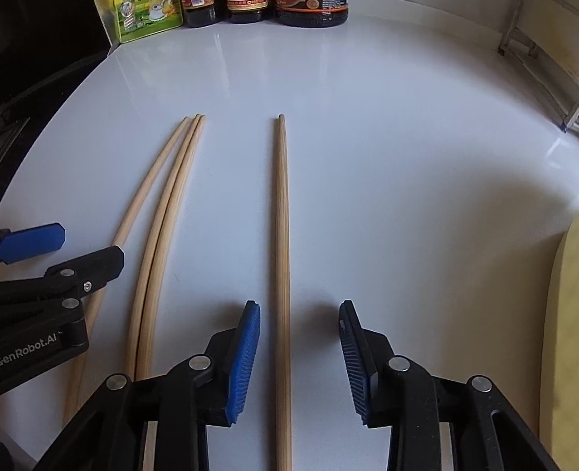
### What's the camera's distance to the single chopstick located at (282, 282)? [m] Number only.
0.132

### From where the camera stands, is the spot at pixel (304, 77) or the spot at pixel (148, 52) closer?
spot at pixel (304, 77)

### I'd like the distance from the camera to the spot at pixel (110, 260). [m] Number only.
0.124

